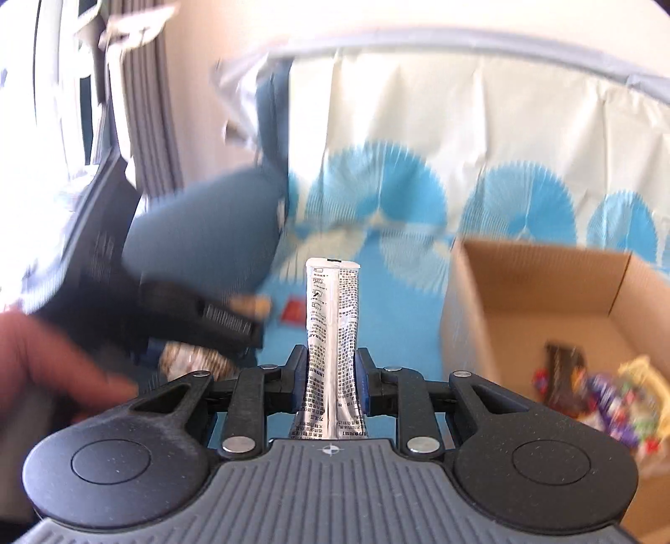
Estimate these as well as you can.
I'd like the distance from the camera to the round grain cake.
can't see any round grain cake

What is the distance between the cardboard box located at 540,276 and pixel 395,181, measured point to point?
31.8 cm

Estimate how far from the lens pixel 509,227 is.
52.9 cm

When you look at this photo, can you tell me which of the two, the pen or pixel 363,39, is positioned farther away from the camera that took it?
not in this picture

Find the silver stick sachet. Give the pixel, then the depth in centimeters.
333,334, 12.1 cm

